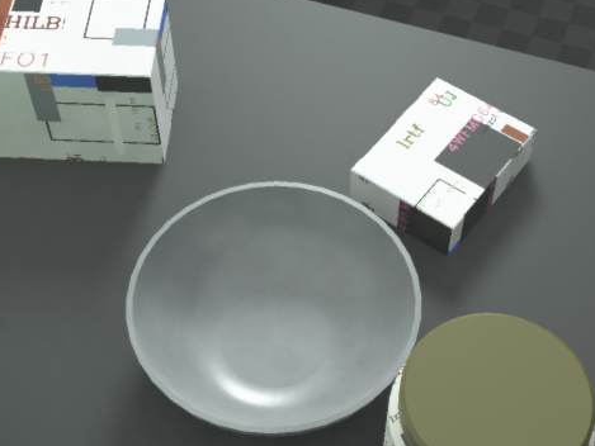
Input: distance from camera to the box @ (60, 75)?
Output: approx. 59.9 cm
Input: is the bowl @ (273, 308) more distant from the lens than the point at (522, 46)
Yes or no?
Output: no
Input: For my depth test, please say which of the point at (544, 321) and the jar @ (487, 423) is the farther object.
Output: the point at (544, 321)
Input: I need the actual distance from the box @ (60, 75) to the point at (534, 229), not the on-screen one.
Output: approx. 27.7 cm
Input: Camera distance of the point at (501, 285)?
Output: approx. 60.4 cm
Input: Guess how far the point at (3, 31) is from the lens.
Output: approx. 61.6 cm
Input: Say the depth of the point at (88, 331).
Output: approx. 59.0 cm
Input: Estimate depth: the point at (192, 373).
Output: approx. 56.3 cm
